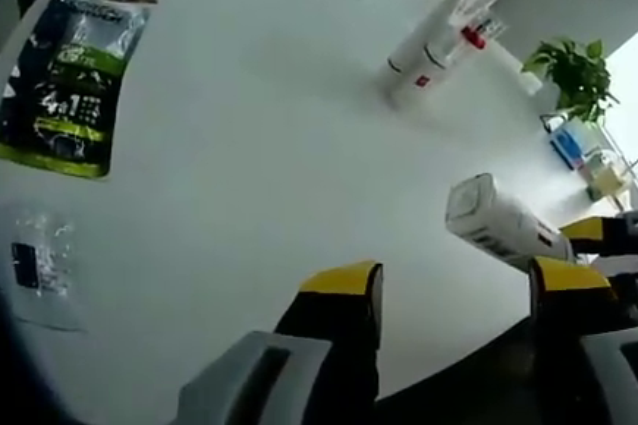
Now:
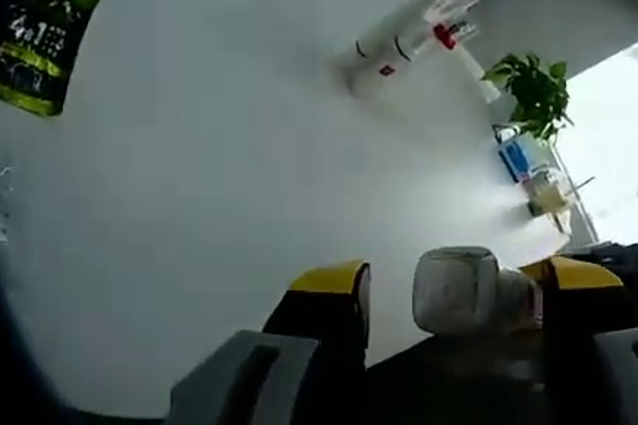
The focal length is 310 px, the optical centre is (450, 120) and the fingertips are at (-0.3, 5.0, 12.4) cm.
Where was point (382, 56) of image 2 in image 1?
[416, 67]
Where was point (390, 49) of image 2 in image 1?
[423, 59]
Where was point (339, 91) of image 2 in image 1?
[380, 109]
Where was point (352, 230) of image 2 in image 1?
[409, 244]
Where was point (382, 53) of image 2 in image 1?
[415, 65]
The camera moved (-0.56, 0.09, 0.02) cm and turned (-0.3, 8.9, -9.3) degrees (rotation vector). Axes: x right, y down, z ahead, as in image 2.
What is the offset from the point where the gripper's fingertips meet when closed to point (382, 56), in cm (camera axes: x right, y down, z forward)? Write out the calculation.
In image 1: (416, 67)
Lens distortion: small
Corrected for the turn = (416, 67) rotated by (0.3, -8.9, 9.3) degrees = (376, 55)
Shift in x = 376 − 382 = -6 px, too small to triangulate
Depth ≈ 34.9 cm
Right of the camera ≈ -8.0 cm
Down from the camera ≈ -7.5 cm
Offset = (right, down, depth) − fingertips = (-8.0, -7.5, 34.9) − (-0.3, 5.0, 12.4) = (-7.7, -12.5, 22.5) cm
Between the fingers? no
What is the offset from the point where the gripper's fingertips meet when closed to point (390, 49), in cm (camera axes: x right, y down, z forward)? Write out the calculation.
In image 1: (423, 59)
Lens distortion: small
Corrected for the turn = (423, 59) rotated by (0.3, -8.9, 9.3) degrees = (384, 48)
Shift in x = 384 − 390 = -6 px, too small to triangulate
Depth ≈ 34.5 cm
Right of the camera ≈ -6.9 cm
Down from the camera ≈ -8.2 cm
Offset = (right, down, depth) − fingertips = (-6.9, -8.2, 34.5) − (-0.3, 5.0, 12.4) = (-6.6, -13.2, 22.1) cm
Between the fingers? no
